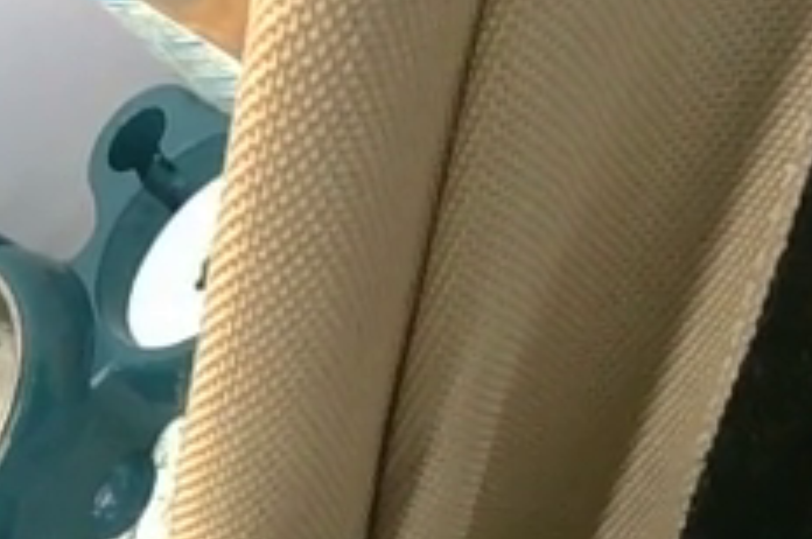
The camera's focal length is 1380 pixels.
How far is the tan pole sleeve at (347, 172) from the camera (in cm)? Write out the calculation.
Physical span ≈ 1.5 cm
Endpoints: (234, 148), (436, 191)
Span in pixels = √((436 − 234)² + (191 − 148)²) = 207 px
Distance = focal length × physical span / span in pixels = 1380 × 1.5 / 207 = 10.0 cm
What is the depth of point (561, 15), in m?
0.10
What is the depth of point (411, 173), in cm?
9.8
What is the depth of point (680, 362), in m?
0.12
